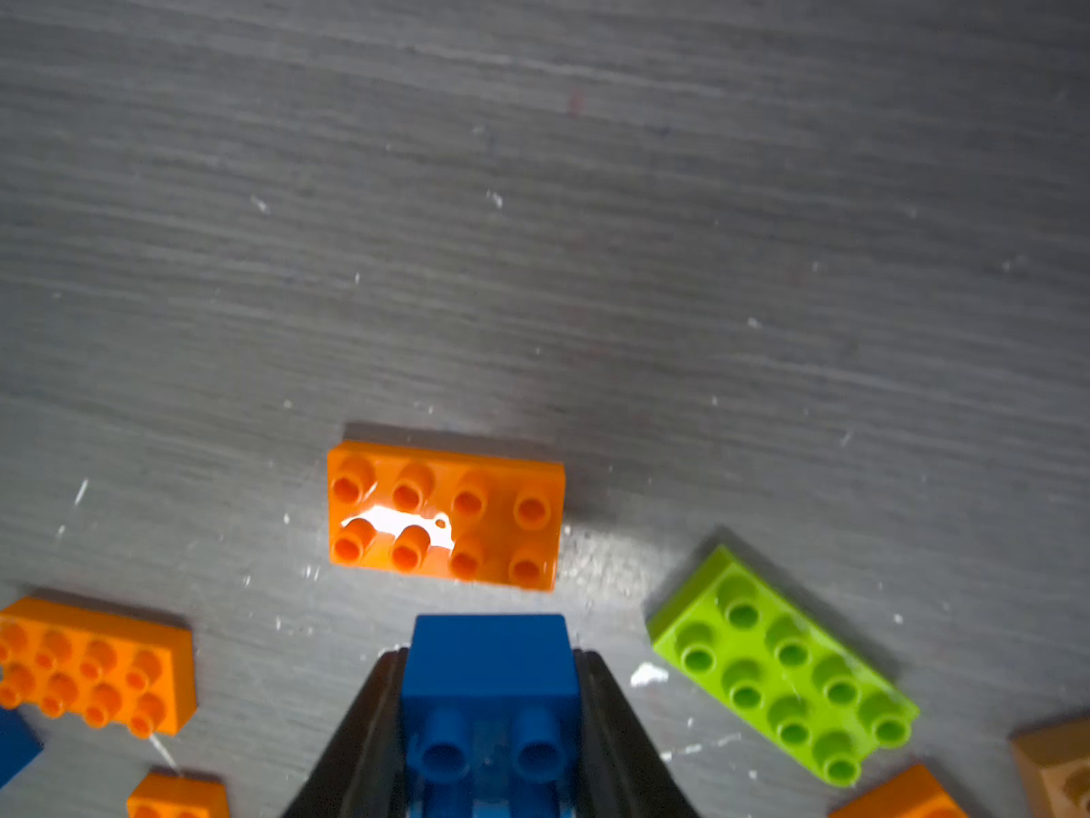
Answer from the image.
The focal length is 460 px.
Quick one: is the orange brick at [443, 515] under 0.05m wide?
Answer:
yes
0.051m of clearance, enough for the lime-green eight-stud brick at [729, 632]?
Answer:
yes
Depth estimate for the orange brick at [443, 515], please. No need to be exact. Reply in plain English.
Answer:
The orange brick at [443, 515] lies at roughly 0.12m from the camera.
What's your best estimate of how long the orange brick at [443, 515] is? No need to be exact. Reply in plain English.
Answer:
Based on the photo, the length of the orange brick at [443, 515] is estimated at 0.06m.
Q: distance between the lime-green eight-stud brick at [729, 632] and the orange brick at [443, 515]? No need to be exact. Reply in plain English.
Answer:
Measured in 3D, the distance from the lime-green eight-stud brick at [729, 632] to the orange brick at [443, 515] is 0.08m.
